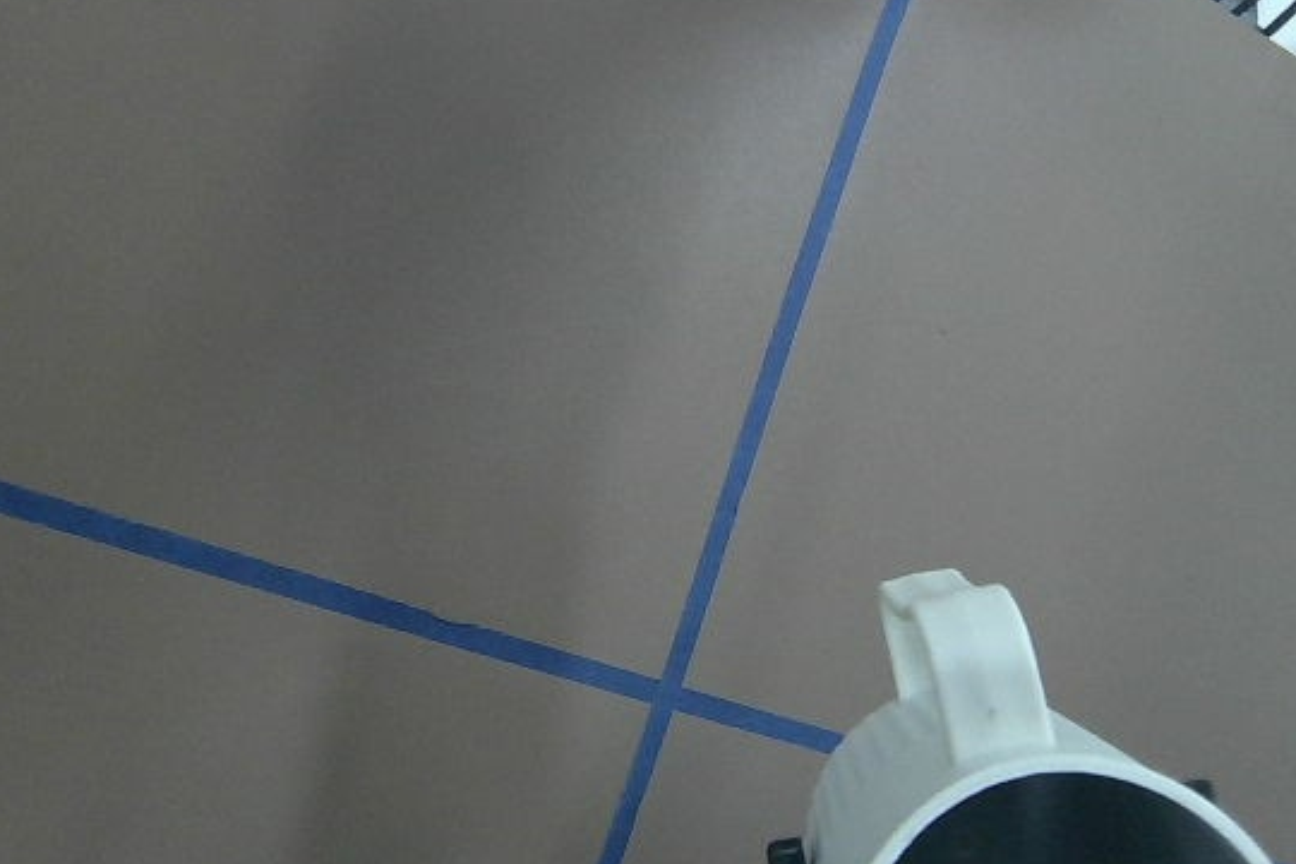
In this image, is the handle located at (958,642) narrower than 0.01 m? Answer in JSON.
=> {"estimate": false}
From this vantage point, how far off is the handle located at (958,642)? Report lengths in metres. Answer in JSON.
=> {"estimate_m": 0.188}
